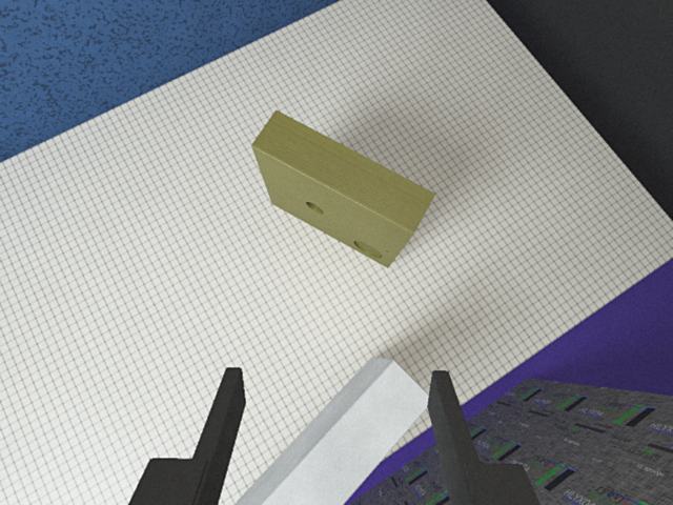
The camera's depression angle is 76 deg.
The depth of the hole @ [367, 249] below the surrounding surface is 0.3 centimetres.
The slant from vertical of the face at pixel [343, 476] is 90 deg.
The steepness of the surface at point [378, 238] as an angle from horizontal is 90 deg.
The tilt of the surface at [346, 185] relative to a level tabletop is 0 deg.
